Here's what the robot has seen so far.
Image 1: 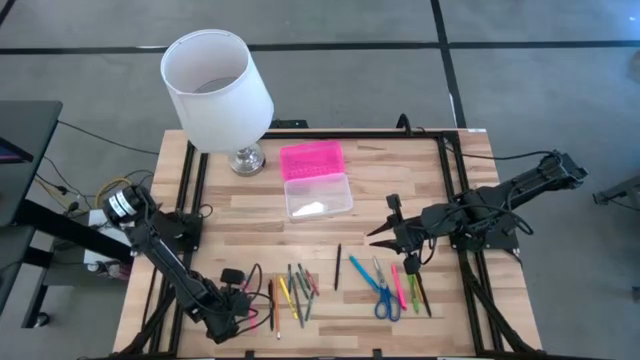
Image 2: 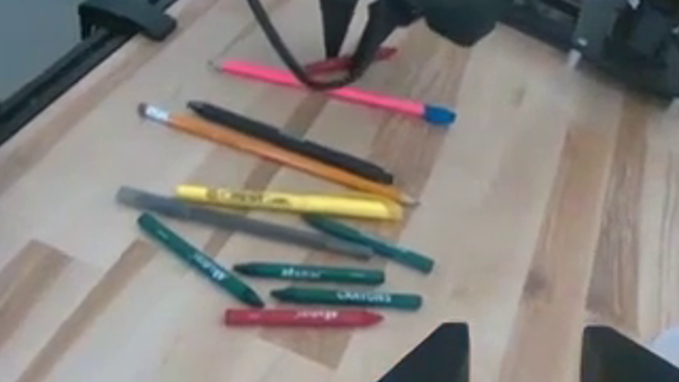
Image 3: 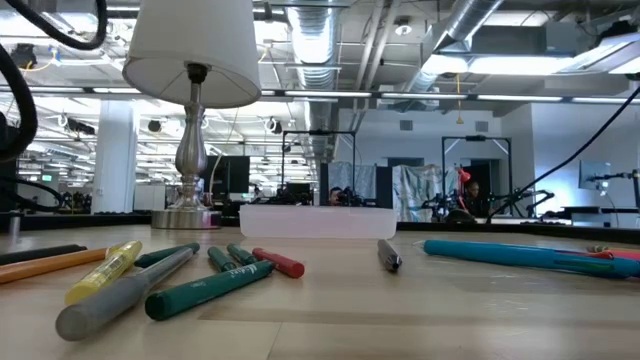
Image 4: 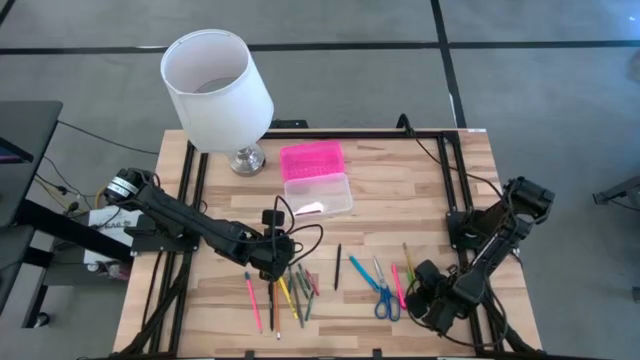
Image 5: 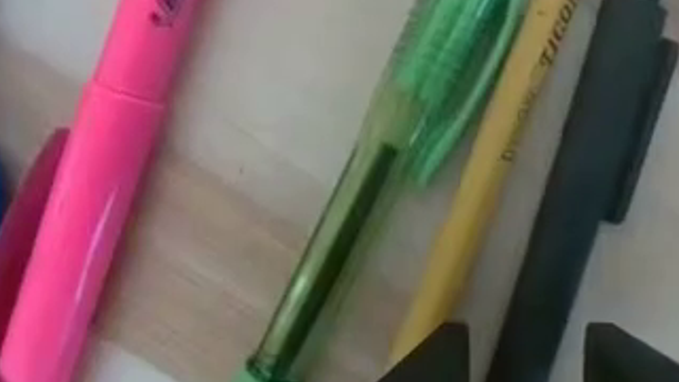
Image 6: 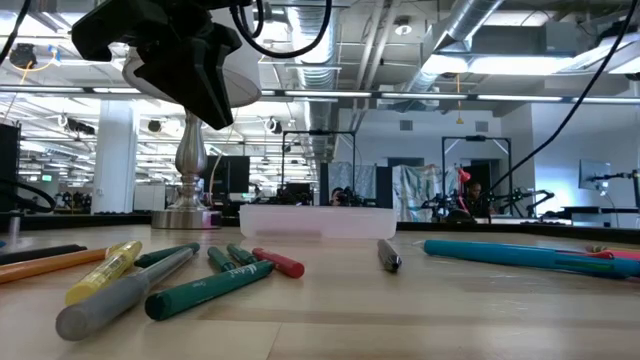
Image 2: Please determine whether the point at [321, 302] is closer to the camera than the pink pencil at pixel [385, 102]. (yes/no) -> yes
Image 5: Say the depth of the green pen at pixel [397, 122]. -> 4.3 inches
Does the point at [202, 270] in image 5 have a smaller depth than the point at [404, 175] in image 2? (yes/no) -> yes
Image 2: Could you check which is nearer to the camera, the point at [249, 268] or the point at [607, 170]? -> the point at [249, 268]
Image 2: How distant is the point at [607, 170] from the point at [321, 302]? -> 10.7 inches
